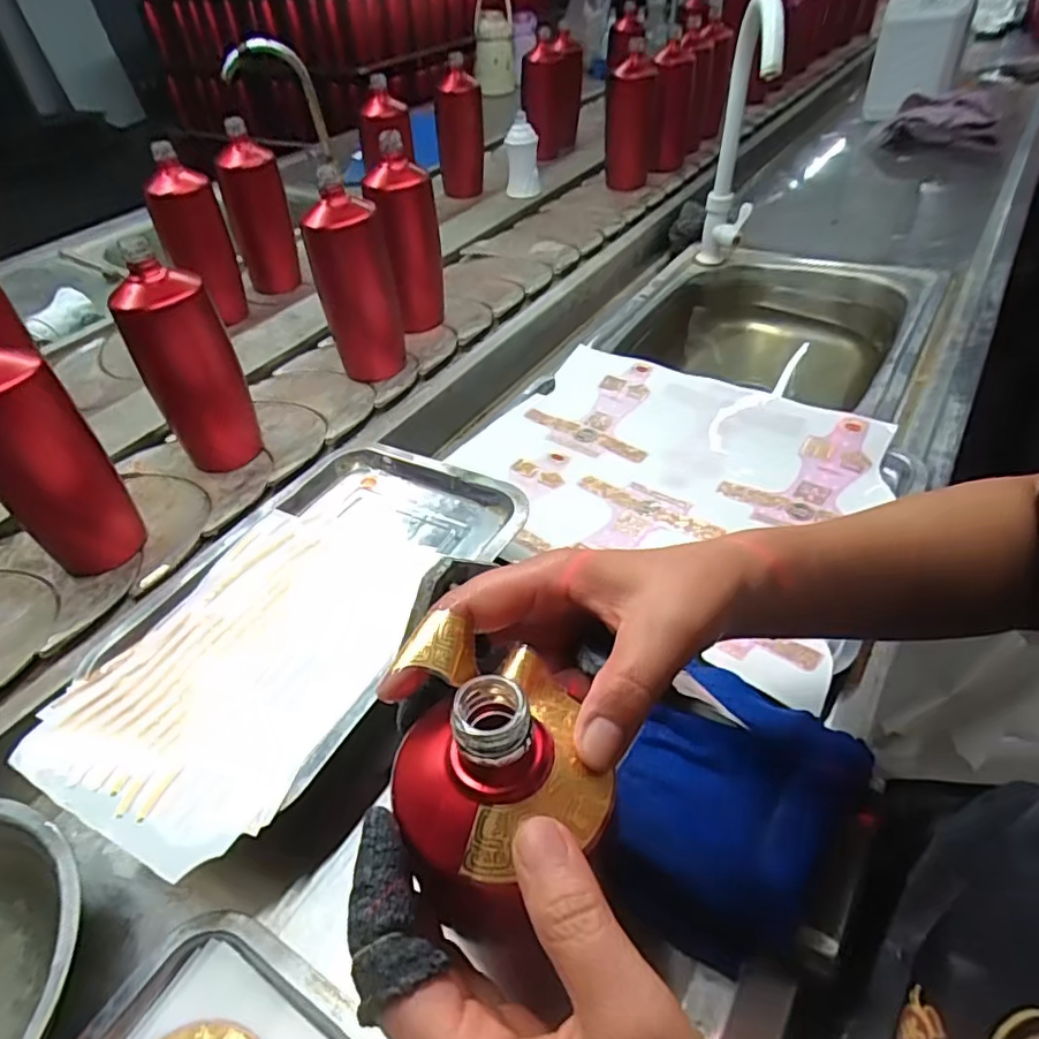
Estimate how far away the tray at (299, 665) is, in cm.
46.4
